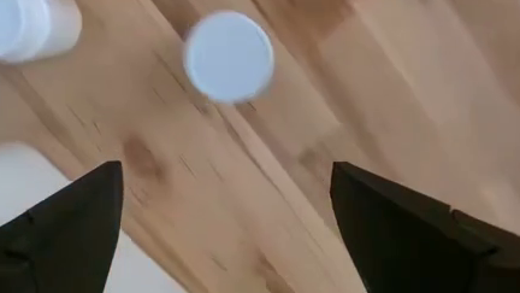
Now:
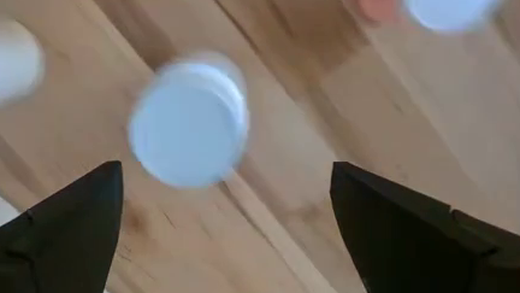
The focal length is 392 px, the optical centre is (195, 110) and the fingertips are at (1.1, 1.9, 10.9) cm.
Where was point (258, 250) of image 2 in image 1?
[267, 196]
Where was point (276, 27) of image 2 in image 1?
out of view
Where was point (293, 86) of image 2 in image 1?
[294, 47]
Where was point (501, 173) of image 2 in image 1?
[459, 120]
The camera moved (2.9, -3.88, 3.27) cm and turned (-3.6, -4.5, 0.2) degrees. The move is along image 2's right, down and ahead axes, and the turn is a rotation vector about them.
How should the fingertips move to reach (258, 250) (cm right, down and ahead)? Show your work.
Match in image 1: (267, 196)
Lens distortion: small
With the camera's turn undone = (267, 196) rotated by (3.6, 4.5, -0.2) degrees = (299, 171)
Shift in y = 171 - 250 = -79 px
Pixels from centre = 171 - 110 = 61 px
Depth = (focal length * move down - pixels from centre * move ahead) / shift = (392 * (-3.88) - 61 * 3.27) / (-79) = (-1520.96 - 199.47) / (-79) = -1720.43 / (-79) = 21.8 cm
Right of the camera = (x - centre x) * depth / focal length = (258 - 195) * 21.8 / 392 = 3.5 cm
Down from the camera = (y - centre y) * depth / focal length = (250 - 110) * 21.8 / 392 = 7.8 cm
From the fingertips = (right, down, depth) - fingertips = (3.5, 7.8, 21.8) - (1.1, 1.9, 10.9) = (2.4, 5.9, 10.9) cm
If I closed now, would that point be between the fingertips? no
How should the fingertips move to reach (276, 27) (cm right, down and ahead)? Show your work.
Match in image 1: out of view, so can't triangulate
Estimated depth ≈ 18.0 cm
Right of the camera = (x - centre x) * depth / focal length = (276 - 195) * 18.0 / 392 = 3.7 cm
Down from the camera = (y - centre y) * depth / focal length = (27 - 110) * 18.0 / 392 = -3.8 cm
From the fingertips = (right, down, depth) - fingertips = (3.7, -3.8, 18.0) - (1.1, 1.9, 10.9) = (2.6, -5.7, 7.1) cm
If I closed now, would that point be between the fingertips? no
